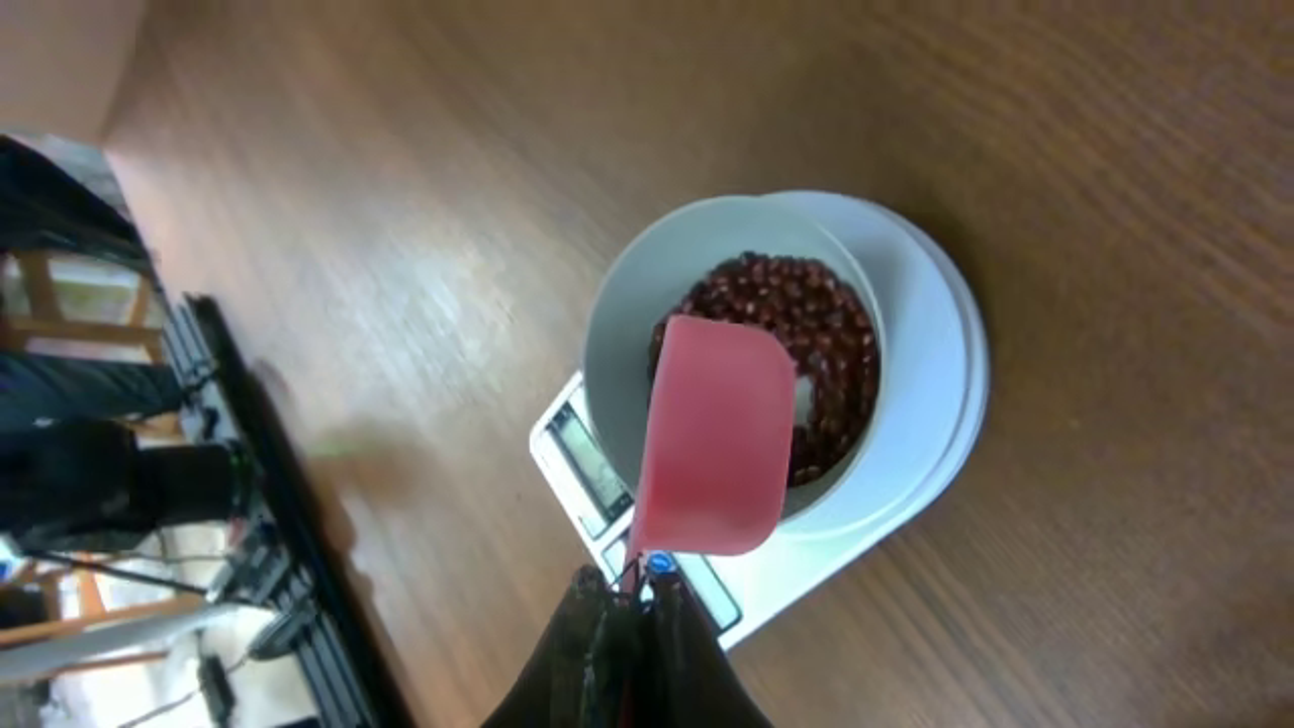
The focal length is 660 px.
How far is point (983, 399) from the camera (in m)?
0.25
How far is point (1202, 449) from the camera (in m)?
0.23
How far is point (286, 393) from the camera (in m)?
0.55
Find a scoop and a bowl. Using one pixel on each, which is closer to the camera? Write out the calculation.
Scoop: at (712, 437), depth ≈ 11.9 cm
Bowl: at (615, 332), depth ≈ 27.3 cm
Compare the depths: 11.9 < 27.3
Closer to the camera: scoop
